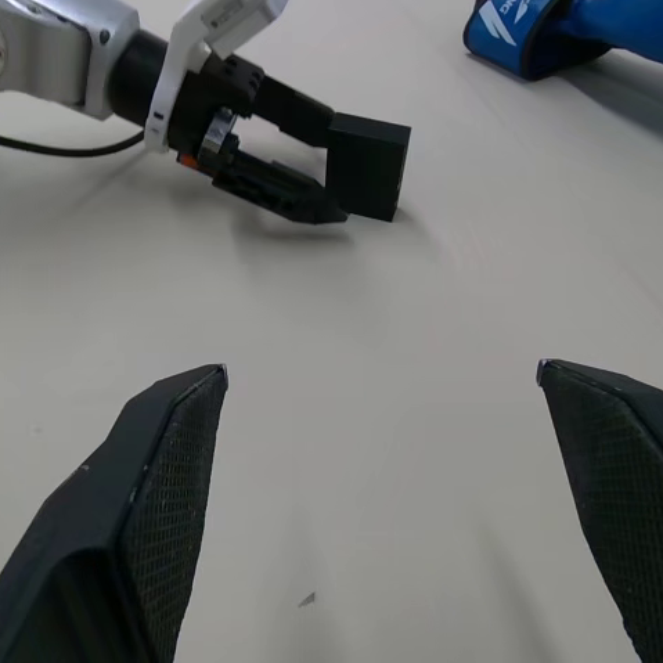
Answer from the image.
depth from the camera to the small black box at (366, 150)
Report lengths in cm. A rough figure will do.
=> ~29 centimetres.
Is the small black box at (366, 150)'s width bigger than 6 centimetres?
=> Nope.
